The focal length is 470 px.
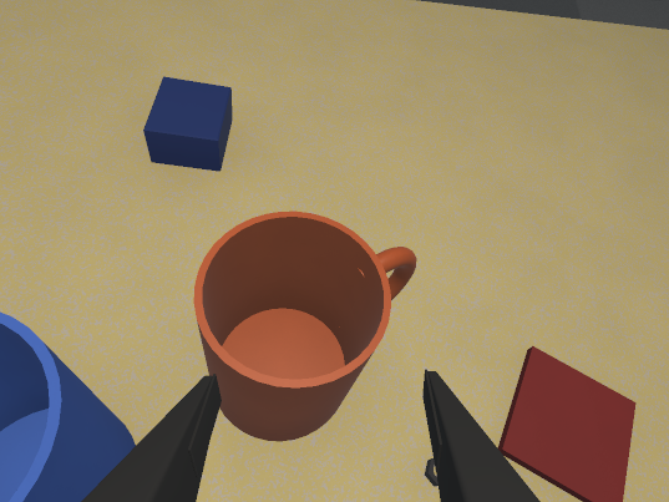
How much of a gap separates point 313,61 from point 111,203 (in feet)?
0.711

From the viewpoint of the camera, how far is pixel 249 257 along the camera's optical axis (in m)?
0.219

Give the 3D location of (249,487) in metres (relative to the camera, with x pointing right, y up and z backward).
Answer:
(-0.041, -0.116, -0.233)

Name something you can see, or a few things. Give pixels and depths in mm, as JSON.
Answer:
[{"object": "block", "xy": [189, 123], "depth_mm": 311}, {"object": "mug", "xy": [293, 318], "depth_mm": 280}, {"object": "tile", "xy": [569, 431], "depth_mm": 264}]

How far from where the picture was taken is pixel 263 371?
0.854 feet

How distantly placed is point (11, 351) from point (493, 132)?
0.373 metres

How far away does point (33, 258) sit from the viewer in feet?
0.918

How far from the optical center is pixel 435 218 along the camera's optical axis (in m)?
0.342

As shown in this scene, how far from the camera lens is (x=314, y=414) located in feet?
0.682

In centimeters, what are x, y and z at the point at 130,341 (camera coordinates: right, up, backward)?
(-11.2, -5.0, -26.3)

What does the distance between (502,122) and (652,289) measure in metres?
0.185

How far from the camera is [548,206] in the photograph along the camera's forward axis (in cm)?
36.7

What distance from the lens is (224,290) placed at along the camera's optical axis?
223 millimetres

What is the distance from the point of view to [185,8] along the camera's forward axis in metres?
0.429
